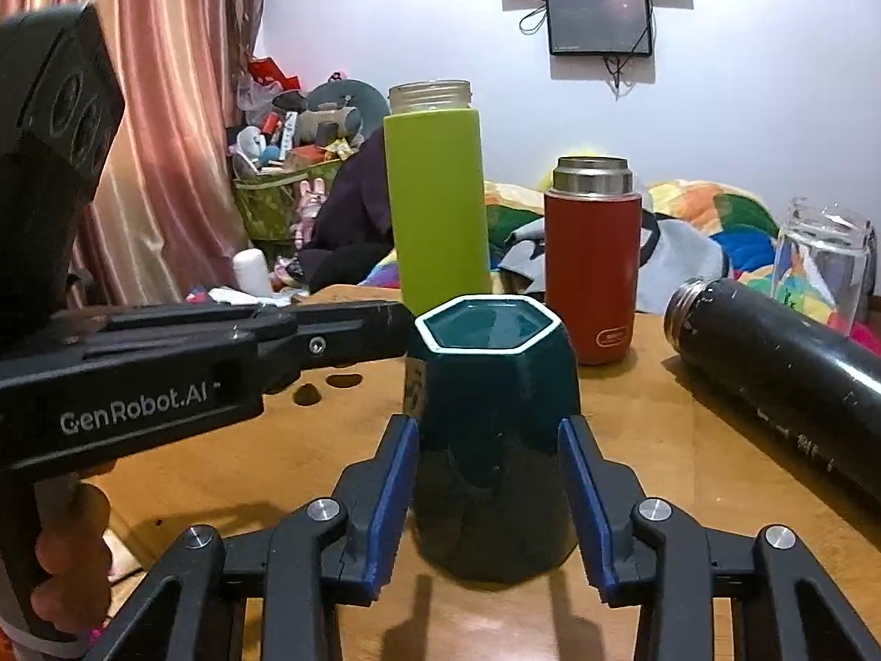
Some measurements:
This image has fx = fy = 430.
**Question:** What's the grasp width for the red flask seen at (x=591, y=204) (mm)? Digits only.
**Answer:** 57

**Question:** I'd like the distance from the camera to the green bottle seen at (x=432, y=128). Answer in mm. Digits only.
**Answer:** 233

**Question:** which one is more distant the teal cup seen at (x=490, y=387) or the red flask seen at (x=591, y=204)
**Answer:** red flask

